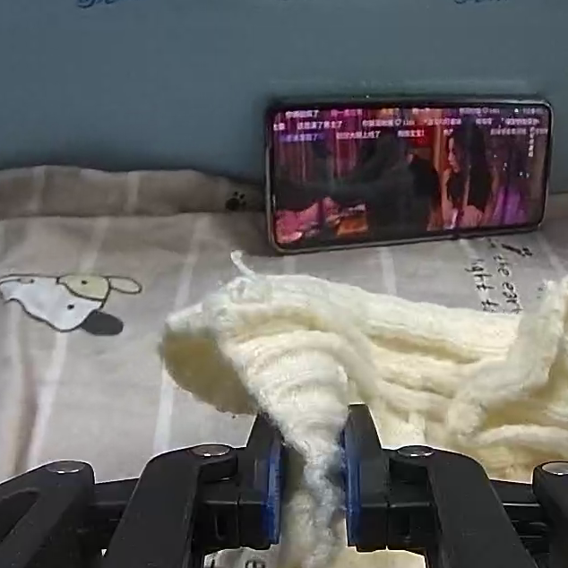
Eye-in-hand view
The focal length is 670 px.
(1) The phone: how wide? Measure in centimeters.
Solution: 7.2 centimetres
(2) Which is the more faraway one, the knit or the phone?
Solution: The phone
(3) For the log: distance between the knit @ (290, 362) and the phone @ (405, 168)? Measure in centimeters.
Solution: 20.7 centimetres
